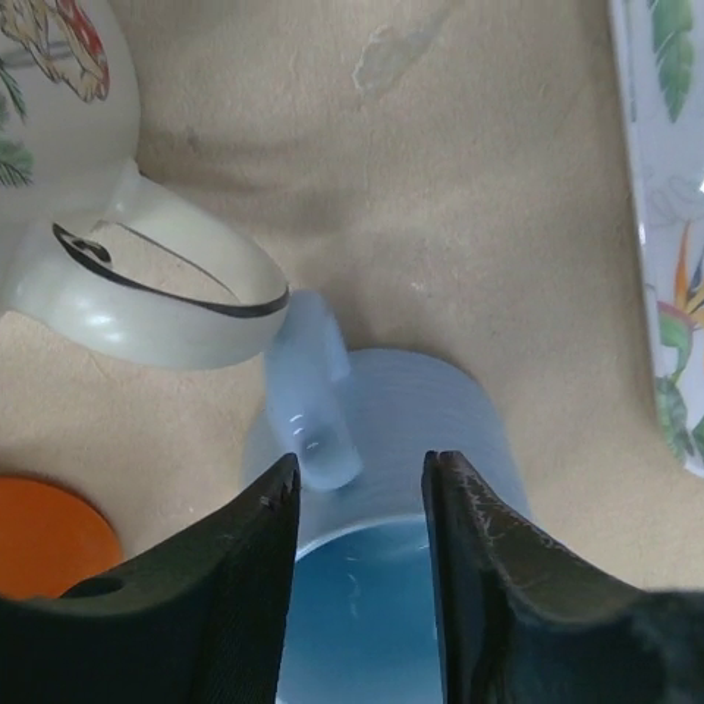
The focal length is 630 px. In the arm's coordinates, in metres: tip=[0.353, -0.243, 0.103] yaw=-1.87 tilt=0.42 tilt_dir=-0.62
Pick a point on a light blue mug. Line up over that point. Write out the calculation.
Light blue mug: at (367, 407)
Going straight down, the gripper lands at: (353, 327)
Gap right in the image: about 0.002 m
Gap up in the image: about -0.009 m
Image right, in the arm's axes = (cos(yaw), sin(yaw)) = (cos(-1.87), sin(-1.87)) = (-0.295, -0.956)
Image up, in the arm's axes = (-sin(yaw), cos(yaw)) = (0.956, -0.295)
Move = gap right * image right + gap up * image up = 0.002 * (-0.295, -0.956) + (-0.009) * (0.956, -0.295) = (-0.009, 0.001) m
Goal = tip + move = (0.353, -0.243) + (-0.009, 0.001) = (0.344, -0.242) m
Distance to move = sqrt((-0.009)^2 + 0.001^2) = 0.009 m
Lined up before moving (within 0.02 m)? 0.009 < 0.02, so yes
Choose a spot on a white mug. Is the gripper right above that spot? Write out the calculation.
White mug: at (18, 65)
Going straight down, the gripper lands at: (353, 327)
Gap right in the image: about -0.059 m
Gap up in the image: about 0.085 m
Image right, in the arm's axes = (cos(yaw), sin(yaw)) = (cos(-1.87), sin(-1.87)) = (-0.295, -0.956)
Image up, in the arm's axes = (-sin(yaw), cos(yaw)) = (0.956, -0.295)
Move = gap right * image right + gap up * image up = -0.059 * (-0.295, -0.956) + 0.085 * (0.956, -0.295) = (0.099, 0.031) m
Goal = tip + move = (0.353, -0.243) + (0.099, 0.031) = (0.452, -0.212) m
Distance to move = sqrt(0.099^2 + 0.031^2) = 0.104 m
Lined up (within 0.02 m)? 0.104 >= 0.02, so no
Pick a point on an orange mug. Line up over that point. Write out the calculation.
Orange mug: at (0, 531)
Going straight down, the gripper lands at: (353, 327)
Gap right in the image: about -0.119 m
Gap up in the image: about -0.055 m
Image right, in the arm's axes = (cos(yaw), sin(yaw)) = (cos(-1.87), sin(-1.87)) = (-0.295, -0.956)
Image up, in the arm's axes = (-sin(yaw), cos(yaw)) = (0.956, -0.295)
Move = gap right * image right + gap up * image up = -0.119 * (-0.295, -0.956) + (-0.055) * (0.956, -0.295) = (-0.017, 0.130) m
Goal = tip + move = (0.353, -0.243) + (-0.017, 0.130) = (0.336, -0.113) m
Distance to move = sqrt((-0.017)^2 + 0.130^2) = 0.131 m
Lined up before moving (within 0.02 m)? 0.131 >= 0.02, so no
